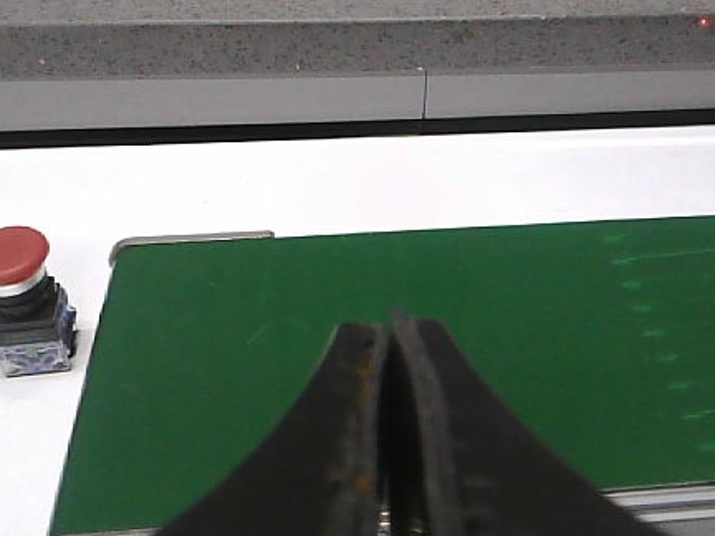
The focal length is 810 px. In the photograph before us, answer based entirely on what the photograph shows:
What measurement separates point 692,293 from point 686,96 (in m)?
0.27

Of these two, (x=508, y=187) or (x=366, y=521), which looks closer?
(x=366, y=521)

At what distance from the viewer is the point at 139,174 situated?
559 mm

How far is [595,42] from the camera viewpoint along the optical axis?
0.53 m

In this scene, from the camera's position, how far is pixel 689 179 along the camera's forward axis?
0.55m

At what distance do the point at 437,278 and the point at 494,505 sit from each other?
0.32m

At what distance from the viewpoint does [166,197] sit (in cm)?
54.1

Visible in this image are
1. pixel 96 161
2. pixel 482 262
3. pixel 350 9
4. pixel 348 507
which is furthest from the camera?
pixel 96 161

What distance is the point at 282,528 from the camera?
0.224 ft

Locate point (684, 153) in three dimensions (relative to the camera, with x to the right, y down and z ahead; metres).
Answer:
(0.233, -0.082, 0.568)

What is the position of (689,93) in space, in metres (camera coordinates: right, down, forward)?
(0.244, -0.128, 0.582)

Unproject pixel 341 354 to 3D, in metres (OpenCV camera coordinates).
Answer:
(-0.002, 0.011, 0.106)

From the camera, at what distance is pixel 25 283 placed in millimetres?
395

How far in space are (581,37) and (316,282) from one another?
0.907 feet

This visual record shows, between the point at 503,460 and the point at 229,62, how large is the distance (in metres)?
0.50

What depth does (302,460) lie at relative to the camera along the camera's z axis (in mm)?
80

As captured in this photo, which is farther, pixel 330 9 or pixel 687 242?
pixel 330 9

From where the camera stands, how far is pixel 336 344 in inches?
4.28

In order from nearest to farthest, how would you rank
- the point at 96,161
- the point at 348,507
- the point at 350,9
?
the point at 348,507
the point at 350,9
the point at 96,161

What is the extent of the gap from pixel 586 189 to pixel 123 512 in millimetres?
363

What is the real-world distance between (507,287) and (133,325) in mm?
170

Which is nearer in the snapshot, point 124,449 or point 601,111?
point 124,449

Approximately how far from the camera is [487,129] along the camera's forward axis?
59.2 centimetres
